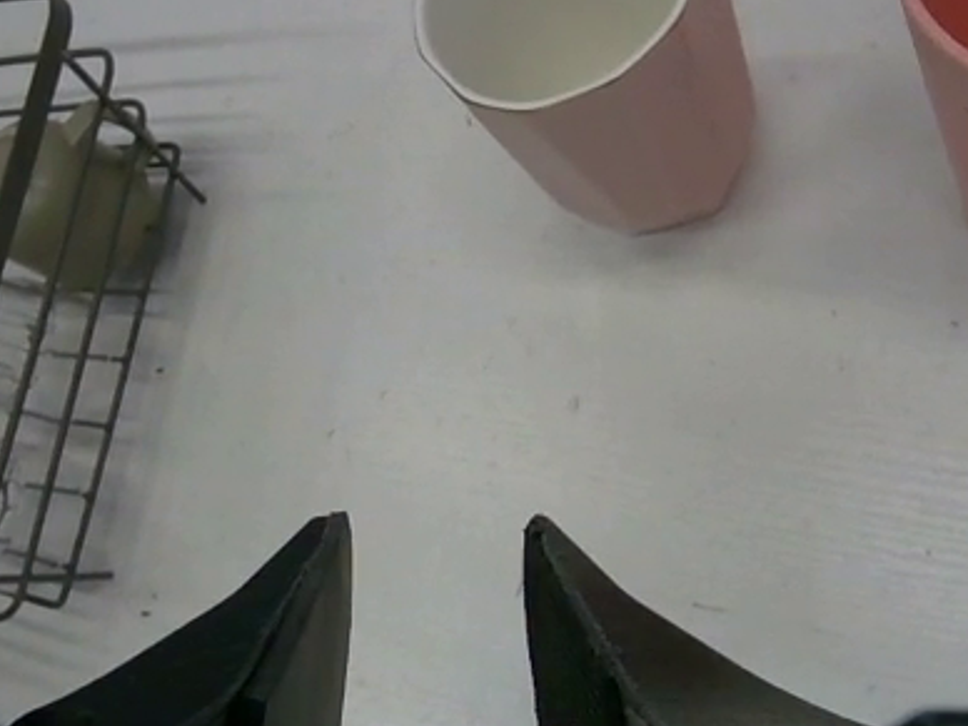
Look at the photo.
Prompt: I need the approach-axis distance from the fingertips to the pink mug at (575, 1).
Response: Approx. 0.205 m

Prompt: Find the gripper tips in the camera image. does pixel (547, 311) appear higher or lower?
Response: Higher

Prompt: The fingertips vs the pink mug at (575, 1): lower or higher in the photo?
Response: Lower

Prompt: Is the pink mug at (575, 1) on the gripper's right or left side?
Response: Right

